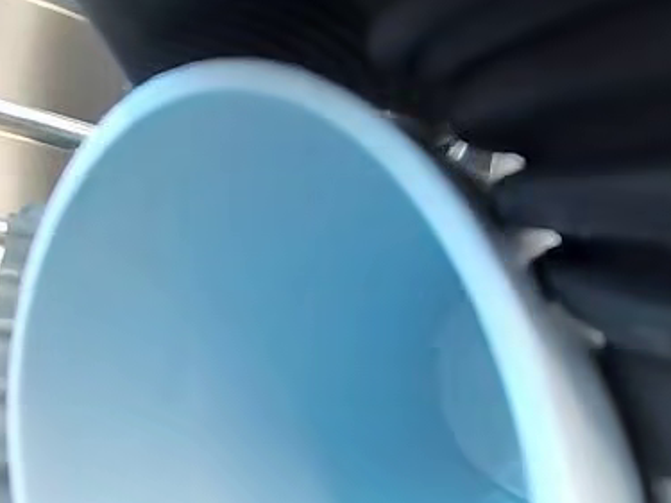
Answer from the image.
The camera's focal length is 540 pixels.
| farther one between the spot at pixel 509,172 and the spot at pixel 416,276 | The spot at pixel 416,276. |
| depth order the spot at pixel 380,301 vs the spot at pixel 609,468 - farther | The spot at pixel 380,301. |
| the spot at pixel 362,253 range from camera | 12.3 centimeters. |
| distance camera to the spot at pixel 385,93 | 7.9 centimeters. |
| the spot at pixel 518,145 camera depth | 6.1 centimeters. |
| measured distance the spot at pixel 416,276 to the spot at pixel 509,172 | 6.5 centimeters. |
